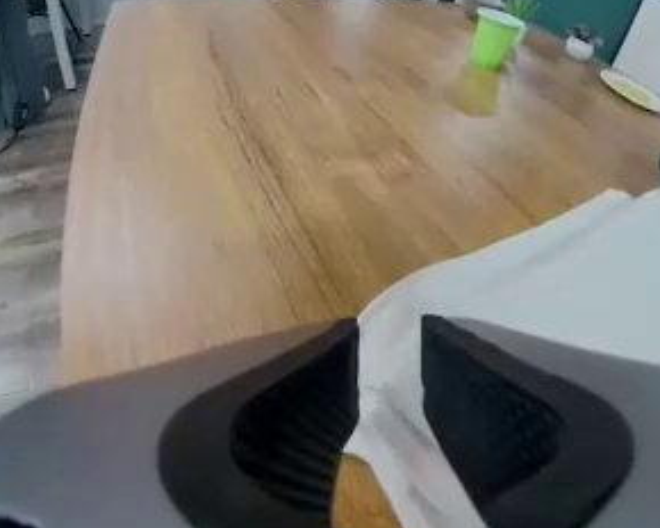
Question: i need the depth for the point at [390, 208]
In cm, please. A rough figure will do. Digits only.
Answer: 24

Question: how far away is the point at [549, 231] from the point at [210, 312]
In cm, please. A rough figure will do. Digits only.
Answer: 24

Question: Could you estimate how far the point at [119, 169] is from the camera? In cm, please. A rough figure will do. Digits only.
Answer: 23

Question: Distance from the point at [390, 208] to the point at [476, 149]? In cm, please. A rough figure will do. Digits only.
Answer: 13

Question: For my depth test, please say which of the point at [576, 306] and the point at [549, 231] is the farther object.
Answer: point at [549, 231]

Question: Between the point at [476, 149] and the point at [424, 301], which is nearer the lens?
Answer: point at [424, 301]

